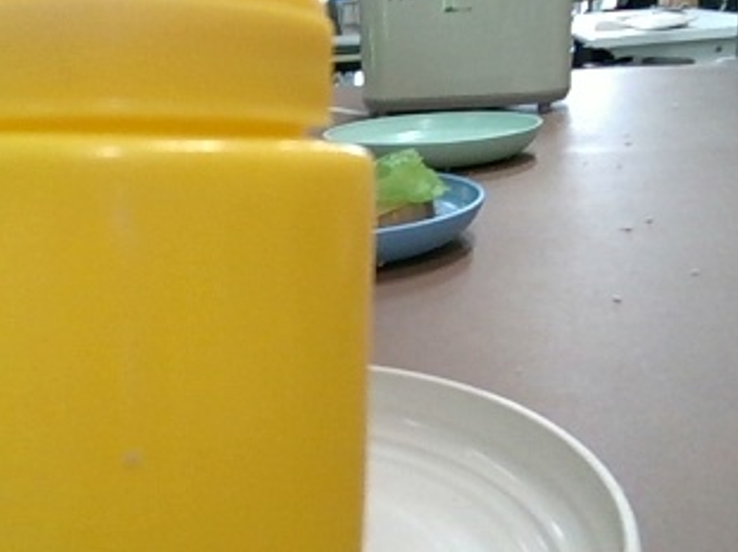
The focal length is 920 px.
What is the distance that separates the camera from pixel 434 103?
1159mm

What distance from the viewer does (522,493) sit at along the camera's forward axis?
0.859 feet

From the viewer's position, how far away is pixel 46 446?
0.234ft

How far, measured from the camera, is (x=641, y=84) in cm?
133.0

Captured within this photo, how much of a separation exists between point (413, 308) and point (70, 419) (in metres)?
0.397

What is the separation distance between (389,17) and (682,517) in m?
0.943

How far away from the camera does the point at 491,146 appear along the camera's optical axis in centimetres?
81.4

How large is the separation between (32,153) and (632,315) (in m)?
0.401

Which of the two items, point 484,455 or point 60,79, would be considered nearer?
point 60,79

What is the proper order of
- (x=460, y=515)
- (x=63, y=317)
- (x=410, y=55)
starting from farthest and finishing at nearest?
(x=410, y=55)
(x=460, y=515)
(x=63, y=317)

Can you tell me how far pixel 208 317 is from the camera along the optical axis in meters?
0.074

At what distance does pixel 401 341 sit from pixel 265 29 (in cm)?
34.7

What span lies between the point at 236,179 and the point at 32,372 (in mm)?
23

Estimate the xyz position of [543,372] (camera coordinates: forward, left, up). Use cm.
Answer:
(38.1, -6.8, -3.9)

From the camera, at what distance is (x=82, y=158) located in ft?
0.233

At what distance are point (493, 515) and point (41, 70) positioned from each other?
0.211m

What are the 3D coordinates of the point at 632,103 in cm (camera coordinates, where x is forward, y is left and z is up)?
(114.6, -30.2, 20.0)

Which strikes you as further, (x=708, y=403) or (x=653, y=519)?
(x=708, y=403)

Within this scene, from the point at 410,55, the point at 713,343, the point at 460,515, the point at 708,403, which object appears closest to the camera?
the point at 460,515

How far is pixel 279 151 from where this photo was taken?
0.078 m

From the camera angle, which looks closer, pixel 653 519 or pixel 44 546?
pixel 44 546

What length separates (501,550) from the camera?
0.799 ft

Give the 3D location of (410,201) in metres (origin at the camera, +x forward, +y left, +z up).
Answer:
(0.583, -0.024, 0.046)
